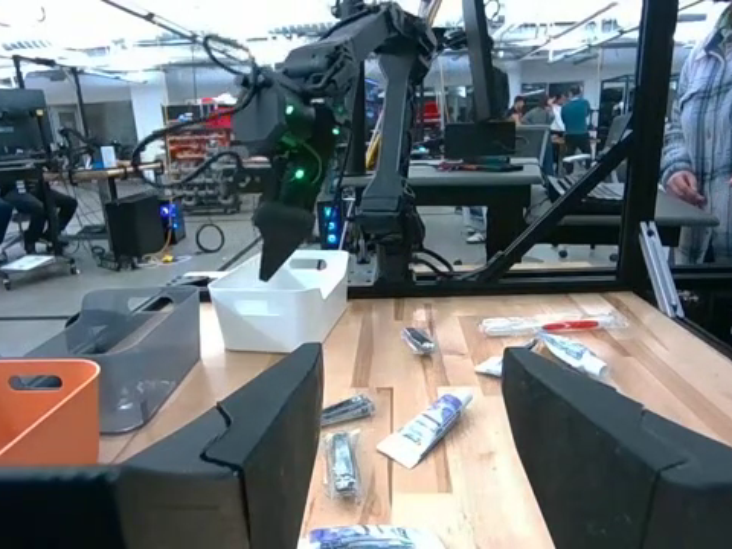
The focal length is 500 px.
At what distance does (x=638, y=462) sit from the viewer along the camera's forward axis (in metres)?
0.061

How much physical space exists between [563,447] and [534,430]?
0.010m

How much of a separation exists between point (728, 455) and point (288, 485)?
0.200ft

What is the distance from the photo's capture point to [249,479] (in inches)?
2.38

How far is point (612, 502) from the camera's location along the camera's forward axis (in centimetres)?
6.6

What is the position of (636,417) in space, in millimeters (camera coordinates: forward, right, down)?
(71, 39, 21)

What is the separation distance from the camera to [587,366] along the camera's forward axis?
0.394m

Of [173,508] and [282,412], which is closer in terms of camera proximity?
[173,508]

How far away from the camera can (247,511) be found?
6.0 centimetres

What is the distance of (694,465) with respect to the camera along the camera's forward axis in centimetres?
5.7

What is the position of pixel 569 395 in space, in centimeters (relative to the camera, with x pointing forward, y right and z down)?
(7.9, 3.3, 2.0)

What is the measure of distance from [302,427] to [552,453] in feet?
0.140

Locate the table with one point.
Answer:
(700, 400)

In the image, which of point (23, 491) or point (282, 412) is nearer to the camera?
point (23, 491)

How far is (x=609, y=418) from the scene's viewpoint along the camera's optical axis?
0.071 m

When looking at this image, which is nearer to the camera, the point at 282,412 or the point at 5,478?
the point at 5,478

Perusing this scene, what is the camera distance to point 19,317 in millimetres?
2521
